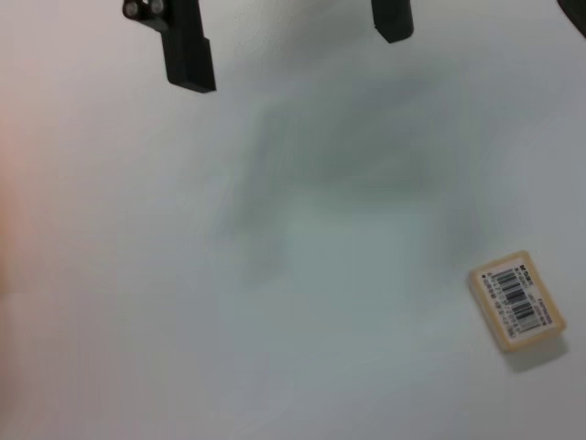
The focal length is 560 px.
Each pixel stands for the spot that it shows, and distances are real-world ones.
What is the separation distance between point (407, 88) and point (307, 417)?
14.7 cm

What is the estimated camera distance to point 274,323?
229 mm

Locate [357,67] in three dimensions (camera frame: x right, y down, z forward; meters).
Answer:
(0.033, -0.072, 0.259)

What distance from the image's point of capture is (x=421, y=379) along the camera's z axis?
213 mm

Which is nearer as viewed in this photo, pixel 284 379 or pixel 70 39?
pixel 284 379

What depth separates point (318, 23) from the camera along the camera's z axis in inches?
10.63

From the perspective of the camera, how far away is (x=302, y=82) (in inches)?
10.31

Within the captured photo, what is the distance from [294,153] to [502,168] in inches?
3.47

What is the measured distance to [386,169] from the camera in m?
0.241

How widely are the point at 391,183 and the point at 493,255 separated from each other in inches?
1.97

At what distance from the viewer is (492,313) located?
20.6 centimetres

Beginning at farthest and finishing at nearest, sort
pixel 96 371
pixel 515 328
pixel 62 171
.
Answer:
pixel 62 171
pixel 96 371
pixel 515 328

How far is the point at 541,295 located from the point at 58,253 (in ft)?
0.672

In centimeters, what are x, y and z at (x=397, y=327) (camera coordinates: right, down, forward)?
(4.4, 4.1, 22.0)

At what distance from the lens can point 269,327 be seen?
0.751 feet

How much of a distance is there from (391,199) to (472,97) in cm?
5.8

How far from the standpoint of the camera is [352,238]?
23.4 cm

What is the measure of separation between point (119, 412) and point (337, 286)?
4.05 inches

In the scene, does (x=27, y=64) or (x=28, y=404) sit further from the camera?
(x=27, y=64)

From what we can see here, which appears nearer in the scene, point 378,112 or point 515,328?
point 515,328

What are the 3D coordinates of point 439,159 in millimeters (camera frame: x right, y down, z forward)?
(65, -27, 238)

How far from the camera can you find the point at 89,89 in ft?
0.928

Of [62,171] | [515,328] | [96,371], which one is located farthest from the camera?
[62,171]
